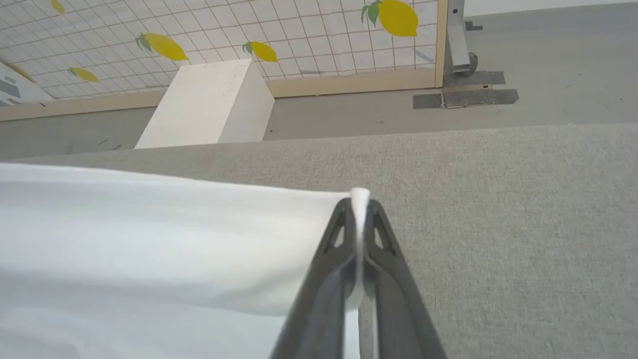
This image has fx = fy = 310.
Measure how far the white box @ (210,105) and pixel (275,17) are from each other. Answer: 0.254 m
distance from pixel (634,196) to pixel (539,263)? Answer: 0.099 m
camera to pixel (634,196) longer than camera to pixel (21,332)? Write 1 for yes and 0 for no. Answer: 0
